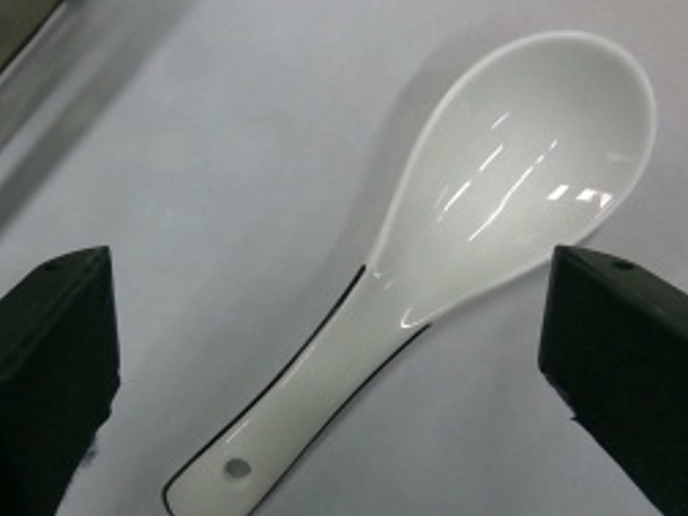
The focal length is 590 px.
### What depth would a depth sensor at the camera report for the spot at pixel column 348, row 462?
13.5 centimeters

### Depth order question: does the spot at pixel column 42, row 296 come after the white ceramic spoon at column 509, row 167 going away from the camera? True or false?
False

### What's the range from the camera to the spot at pixel column 105, row 47?
13.6 centimeters

### Find the depth of the spot at pixel column 178, row 506.
13.0 centimeters

### Report the depth value at the spot at pixel column 402, row 432.
13.7 centimeters

### Give the depth of the spot at pixel column 285, row 69 relative to the camera.
14.0 centimeters

